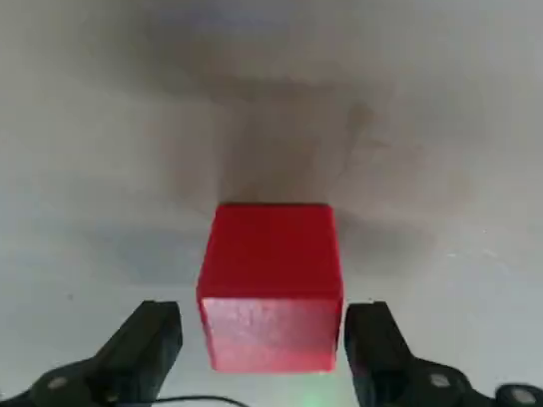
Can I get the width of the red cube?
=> Approximately 4.8 cm.
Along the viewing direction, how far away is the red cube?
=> Approximately 13.1 cm.
